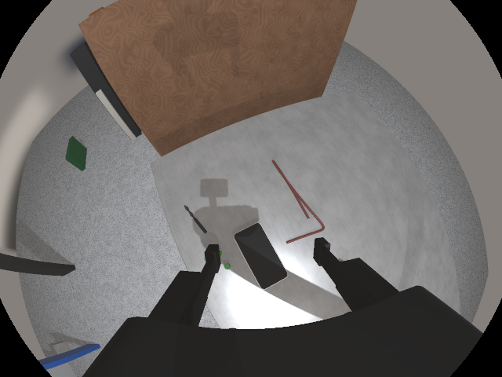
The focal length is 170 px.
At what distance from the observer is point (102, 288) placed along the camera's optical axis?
0.914m

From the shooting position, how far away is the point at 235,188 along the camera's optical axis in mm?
408

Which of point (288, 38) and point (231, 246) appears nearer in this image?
point (231, 246)

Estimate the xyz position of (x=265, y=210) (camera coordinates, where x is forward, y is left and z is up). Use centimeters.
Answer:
(39.1, -3.4, -5.0)

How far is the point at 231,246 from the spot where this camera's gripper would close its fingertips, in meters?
0.253

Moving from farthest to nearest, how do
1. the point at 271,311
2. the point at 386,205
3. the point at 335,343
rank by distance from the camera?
the point at 386,205, the point at 271,311, the point at 335,343

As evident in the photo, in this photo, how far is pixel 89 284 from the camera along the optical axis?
0.902 m

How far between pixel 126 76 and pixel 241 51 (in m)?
0.344

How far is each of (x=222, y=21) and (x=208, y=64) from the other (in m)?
0.143

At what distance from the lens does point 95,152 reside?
1.412m

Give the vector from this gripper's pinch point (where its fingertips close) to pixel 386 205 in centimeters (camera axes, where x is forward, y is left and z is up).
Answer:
(27.4, -39.5, -0.3)

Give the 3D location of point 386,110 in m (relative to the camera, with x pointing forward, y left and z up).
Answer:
(1.784, -2.035, 1.167)

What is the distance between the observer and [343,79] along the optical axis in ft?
6.412

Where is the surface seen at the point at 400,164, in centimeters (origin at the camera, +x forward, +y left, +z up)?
(45.7, -55.4, 8.9)

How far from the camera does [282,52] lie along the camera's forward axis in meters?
0.462

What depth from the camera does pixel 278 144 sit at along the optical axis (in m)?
0.459

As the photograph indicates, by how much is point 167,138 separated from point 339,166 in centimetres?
60.2

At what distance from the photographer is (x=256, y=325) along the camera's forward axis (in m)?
0.293

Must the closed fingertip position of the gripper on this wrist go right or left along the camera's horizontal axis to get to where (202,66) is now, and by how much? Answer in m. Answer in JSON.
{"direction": "left", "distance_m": 0.158}

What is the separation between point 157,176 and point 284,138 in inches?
14.61

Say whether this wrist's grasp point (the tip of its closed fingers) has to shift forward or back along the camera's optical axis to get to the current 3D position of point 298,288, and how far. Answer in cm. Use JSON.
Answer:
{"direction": "forward", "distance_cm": 20.1}

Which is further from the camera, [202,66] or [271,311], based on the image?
[202,66]

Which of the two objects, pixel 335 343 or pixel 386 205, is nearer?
pixel 335 343

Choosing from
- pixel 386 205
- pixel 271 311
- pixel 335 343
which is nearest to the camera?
pixel 335 343

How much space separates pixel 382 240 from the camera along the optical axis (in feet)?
1.188

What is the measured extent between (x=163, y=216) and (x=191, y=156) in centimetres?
95.9

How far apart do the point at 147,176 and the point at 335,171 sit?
4.708 ft
